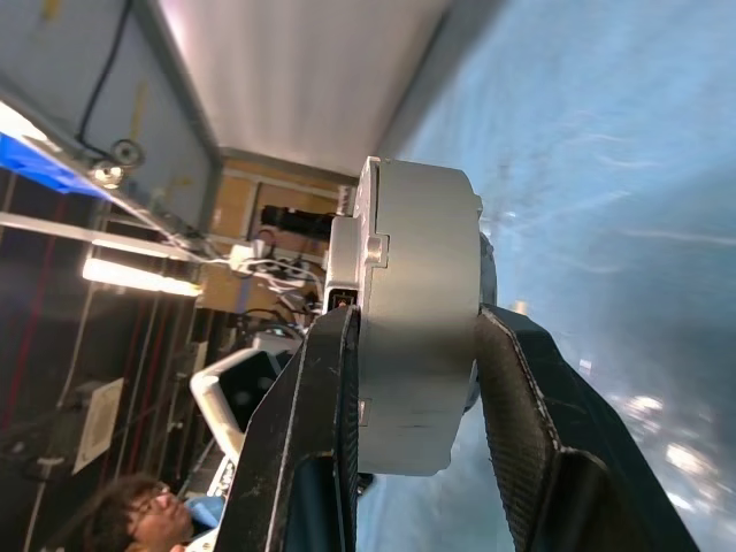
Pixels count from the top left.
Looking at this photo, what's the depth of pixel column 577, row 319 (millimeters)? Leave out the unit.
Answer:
192
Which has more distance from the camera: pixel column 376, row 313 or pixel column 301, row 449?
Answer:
pixel column 376, row 313
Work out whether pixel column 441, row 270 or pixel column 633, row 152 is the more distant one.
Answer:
pixel column 633, row 152
